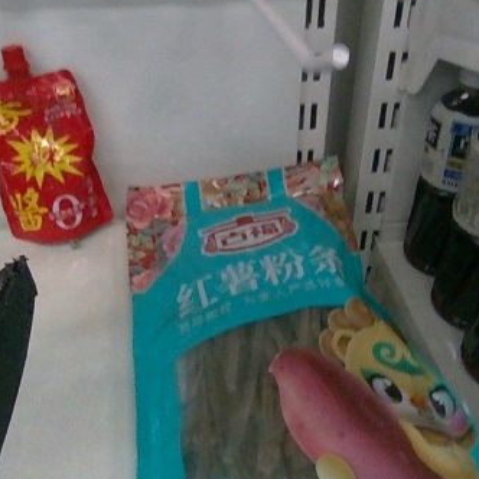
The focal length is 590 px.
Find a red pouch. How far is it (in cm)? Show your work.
Position in the image: (38, 157)
Opposite edges: (5, 46), (73, 239)
Size in pixels = √((73 − 5)² + (239 − 46)²) = 205 px
Actual size ≈ 17.5 cm
Distance = focal length × actual size ÷ size in pixels = 590 × 17.5 ÷ 205 = 50.4 cm
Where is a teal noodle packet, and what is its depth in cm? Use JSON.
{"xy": [290, 344], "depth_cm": 36.1}
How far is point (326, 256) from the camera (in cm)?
43.0
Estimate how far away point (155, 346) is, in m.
0.399
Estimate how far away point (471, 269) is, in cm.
47.0
